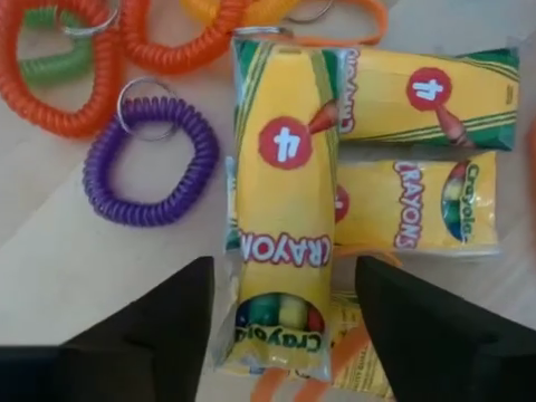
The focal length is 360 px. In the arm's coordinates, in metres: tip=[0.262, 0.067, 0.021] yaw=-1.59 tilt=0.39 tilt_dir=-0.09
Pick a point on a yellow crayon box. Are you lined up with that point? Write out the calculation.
Yellow crayon box: pixel (283, 201)
Going straight down, the gripper lands at: (286, 267)
Gap right in the image ≈ -0.002 m
Gap up in the image ≈ 0.020 m
Image right, in the arm's axes = (cos(yaw), sin(yaw)) = (cos(-1.59), sin(-1.59)) = (-0.019, -1.000)
Image up, in the arm's axes = (-sin(yaw), cos(yaw)) = (1.000, -0.019)
Move = gap right × image right + gap up × image up = -0.002 × (-0.019, -1.000) + 0.020 × (1.000, -0.019) = (0.020, 0.002) m
Target = tip + move = (0.262, 0.067) + (0.020, 0.002) = (0.282, 0.069) m
Distance to move = √(0.020² + 0.002²) = 0.02010 m
Lined up (within 0.02 m)? 0.02010 ≥ 0.02, so no
